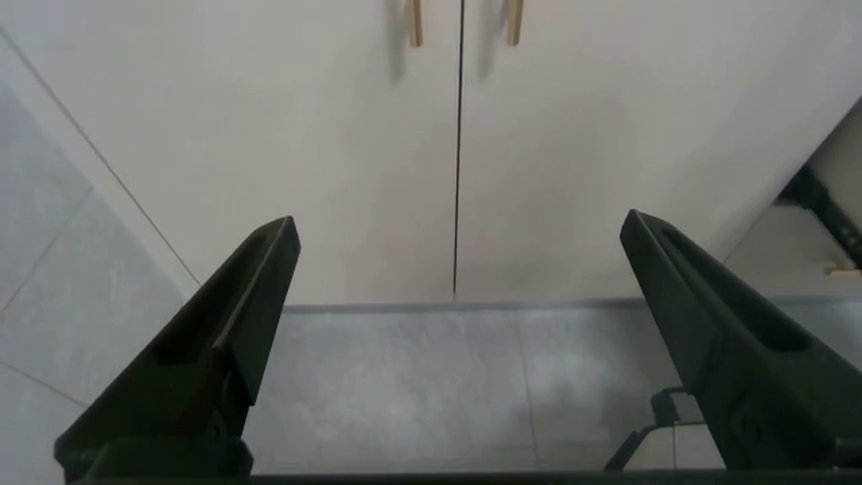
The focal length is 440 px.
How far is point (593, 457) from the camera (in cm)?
63.2
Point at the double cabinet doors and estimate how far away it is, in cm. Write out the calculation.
Position in the image: (608, 160)
Endpoints: (98, 152), (811, 152)
Span in pixels = 811 − 98 = 713 px
Actual span ≈ 76.4 cm
Depth = focal length × actual span ÷ span in pixels = 440 × 76.4 ÷ 713 = 47.1 cm
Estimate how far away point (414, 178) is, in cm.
48.5
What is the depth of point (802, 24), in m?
0.36
